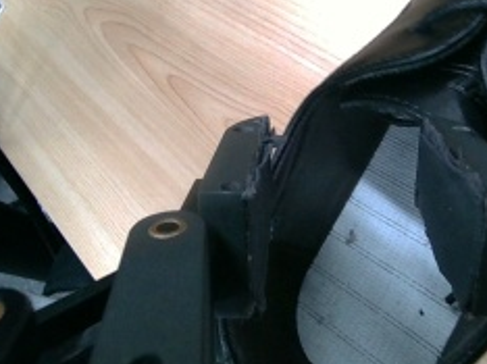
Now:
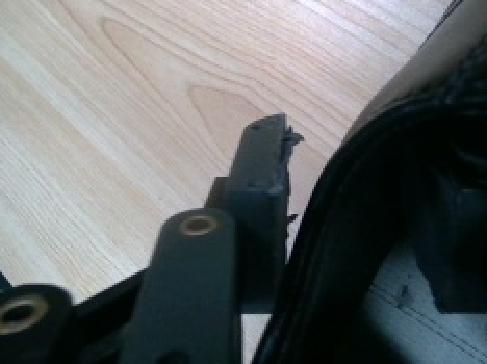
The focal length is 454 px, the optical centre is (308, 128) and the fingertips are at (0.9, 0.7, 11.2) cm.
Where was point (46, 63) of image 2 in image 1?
[127, 106]
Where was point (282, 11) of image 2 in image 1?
[290, 69]
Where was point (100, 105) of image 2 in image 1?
[163, 133]
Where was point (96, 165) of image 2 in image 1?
[157, 177]
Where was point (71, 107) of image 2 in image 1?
[142, 135]
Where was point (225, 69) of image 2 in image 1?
[249, 107]
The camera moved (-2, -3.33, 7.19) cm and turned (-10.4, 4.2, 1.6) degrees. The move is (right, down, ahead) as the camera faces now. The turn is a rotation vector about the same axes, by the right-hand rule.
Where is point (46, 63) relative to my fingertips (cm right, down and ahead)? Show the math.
Same point in image 1: (127, 106)
Lens distortion: small
Without the rotation = (127, 106) rotated by (10.4, -4.2, -1.6) degrees = (80, 25)
Parallax in y = 25 − 63 = -38 px
Pixels from centre = 25 − 128 = -103 px
Depth = (focal length × move down − pixels from centre × move ahead) / parallax = (454 × (-3.33) − (-103) × 7.19) / (-38) = (-1511.82 − (-740.57)) / (-38) = -771.25 / (-38) = 20.3 cm
Right of the camera = (x − centre x) × depth / focal length = (46 − 308) × 20.3 / 454 = -11.7 cm
Down from the camera = (y − centre y) × depth / focal length = (63 − 128) × 20.3 / 454 = -2.9 cm
Offset = (right, down, depth) − fingertips = (-11.7, -2.9, 20.3) − (0.9, 0.7, 11.2) = (-12.6, -3.6, 9.1) cm
Would the fingertips close on that exact spot? no
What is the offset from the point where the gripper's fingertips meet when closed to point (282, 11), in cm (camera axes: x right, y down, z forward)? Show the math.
Same point in image 1: (290, 69)
Lens distortion: small
Without the rotation = (290, 69) rotated by (10.4, -4.2, -1.6) degrees = (252, -17)
Parallax in x = 252 − 282 = -30 px
Pixels from centre = 252 − 308 = -56 px
Depth = (focal length × move right − pixels from centre × move ahead) / parallax = (454 × (-2) − (-56) × 7.19) / (-30) = (-908 − (-402.64)) / (-30) = -505.36 / (-30) = 16.8 cm
Right of the camera = (x − centre x) × depth / focal length = (282 − 308) × 16.8 / 454 = -1.0 cm
Down from the camera = (y − centre y) × depth / focal length = (11 − 128) × 16.8 / 454 = -4.3 cm
Offset = (right, down, depth) − fingertips = (-1.0, -4.3, 16.8) − (0.9, 0.7, 11.2) = (-1.9, -5.0, 5.6) cm
Would the fingertips close on that exact spot? no
